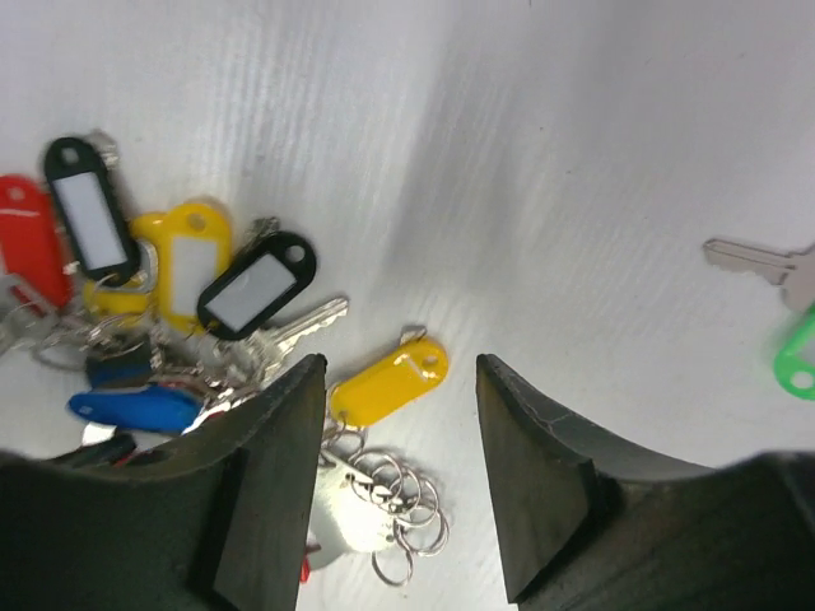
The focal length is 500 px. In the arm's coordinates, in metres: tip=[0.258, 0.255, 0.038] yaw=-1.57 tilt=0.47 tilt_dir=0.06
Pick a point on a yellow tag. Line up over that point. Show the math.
Yellow tag: at (411, 369)
Spot straight below the gripper: (404, 320)
Gap right in the image ~ 0.003 m
Gap up in the image ~ -0.018 m
Image right, in the arm's axes = (cos(yaw), sin(yaw)) = (cos(-1.57), sin(-1.57)) = (0.001, -1.000)
Image up, in the arm's axes = (-sin(yaw), cos(yaw)) = (1.000, 0.001)
Move = gap right * image right + gap up * image up = 0.003 * (0.001, -1.000) + (-0.018) * (1.000, 0.001) = (-0.018, -0.003) m
Goal = tip + move = (0.258, 0.255) + (-0.018, -0.003) = (0.240, 0.252) m
Length of the move = sqrt((-0.018)**2 + (-0.003)**2) = 0.018 m
Lined up before moving (within 0.02 m)? 0.018 < 0.02, so yes
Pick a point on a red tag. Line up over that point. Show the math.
Red tag: at (29, 242)
Spot straight below the gripper: (404, 320)
Gap right in the image ~ -0.124 m
Gap up in the image ~ 0.029 m
Image right, in the arm's axes = (cos(yaw), sin(yaw)) = (cos(-1.57), sin(-1.57)) = (0.001, -1.000)
Image up, in the arm's axes = (-sin(yaw), cos(yaw)) = (1.000, 0.001)
Move = gap right * image right + gap up * image up = -0.124 * (0.001, -1.000) + 0.029 * (1.000, 0.001) = (0.029, 0.124) m
Goal = tip + move = (0.258, 0.255) + (0.029, 0.124) = (0.287, 0.379) m
Length of the move = sqrt(0.029**2 + 0.124**2) = 0.127 m
Lined up before moving (within 0.02 m)? 0.127 >= 0.02, so no
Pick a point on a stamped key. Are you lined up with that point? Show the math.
Stamped key: at (791, 270)
Spot straight below the gripper: (404, 320)
Gap right in the image ~ 0.129 m
Gap up in the image ~ 0.021 m
Image right, in the arm's axes = (cos(yaw), sin(yaw)) = (cos(-1.57), sin(-1.57)) = (0.001, -1.000)
Image up, in the arm's axes = (-sin(yaw), cos(yaw)) = (1.000, 0.001)
Move = gap right * image right + gap up * image up = 0.129 * (0.001, -1.000) + 0.021 * (1.000, 0.001) = (0.021, -0.129) m
Goal = tip + move = (0.258, 0.255) + (0.021, -0.129) = (0.279, 0.126) m
Length of the move = sqrt(0.021**2 + (-0.129)**2) = 0.131 m
Lined up (within 0.02 m)? 0.131 >= 0.02, so no
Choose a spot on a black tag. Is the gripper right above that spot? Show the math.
Black tag: at (270, 274)
Spot straight below the gripper: (404, 320)
Gap right in the image ~ -0.045 m
Gap up in the image ~ 0.018 m
Image right, in the arm's axes = (cos(yaw), sin(yaw)) = (cos(-1.57), sin(-1.57)) = (0.001, -1.000)
Image up, in the arm's axes = (-sin(yaw), cos(yaw)) = (1.000, 0.001)
Move = gap right * image right + gap up * image up = -0.045 * (0.001, -1.000) + 0.018 * (1.000, 0.001) = (0.018, 0.045) m
Goal = tip + move = (0.258, 0.255) + (0.018, 0.045) = (0.276, 0.300) m
Length of the move = sqrt(0.018**2 + 0.045**2) = 0.048 m
Lined up (within 0.02 m)? 0.048 >= 0.02, so no
